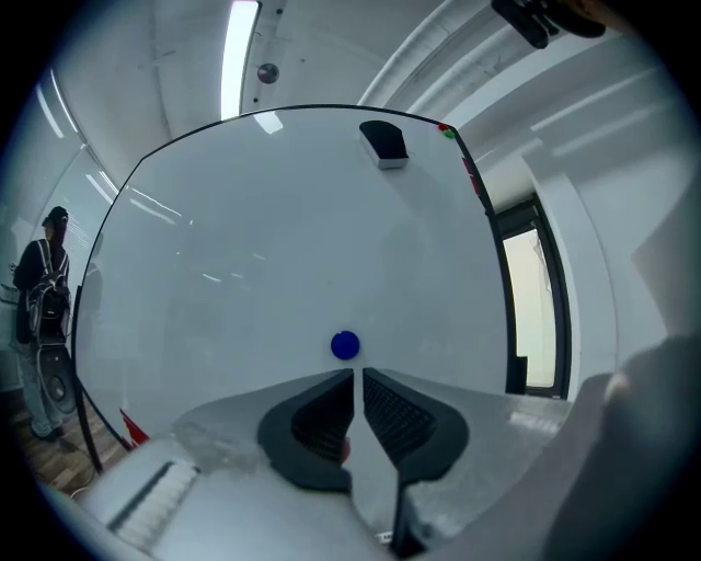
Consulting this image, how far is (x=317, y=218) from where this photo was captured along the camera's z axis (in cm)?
20.9

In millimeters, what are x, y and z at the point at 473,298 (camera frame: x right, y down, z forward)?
(163, 22, 195)

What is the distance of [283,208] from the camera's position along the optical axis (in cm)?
21.1

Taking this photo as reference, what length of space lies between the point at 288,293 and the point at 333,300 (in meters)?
0.053

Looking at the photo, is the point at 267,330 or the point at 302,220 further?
the point at 302,220

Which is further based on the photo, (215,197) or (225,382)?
(215,197)

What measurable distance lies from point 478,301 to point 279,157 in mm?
396

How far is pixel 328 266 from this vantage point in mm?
193

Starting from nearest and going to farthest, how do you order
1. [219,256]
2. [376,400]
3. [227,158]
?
1. [376,400]
2. [219,256]
3. [227,158]

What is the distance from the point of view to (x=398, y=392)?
0.246 ft

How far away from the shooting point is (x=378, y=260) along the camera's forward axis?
19.9 cm

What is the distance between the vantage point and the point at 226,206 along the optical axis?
0.688ft

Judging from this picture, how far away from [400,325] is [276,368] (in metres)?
0.147

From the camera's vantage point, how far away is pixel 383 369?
0.544 feet

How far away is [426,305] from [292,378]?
175mm

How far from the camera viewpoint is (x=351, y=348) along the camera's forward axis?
0.167 metres

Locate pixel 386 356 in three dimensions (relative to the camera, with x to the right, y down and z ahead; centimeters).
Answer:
(3.6, 8.2, 17.1)

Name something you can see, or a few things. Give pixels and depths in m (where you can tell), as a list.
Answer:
- black eraser (383, 144): 0.223 m
- small round blue magnet (344, 346): 0.168 m
- whiteboard (263, 253): 0.193 m
- person (43, 286)
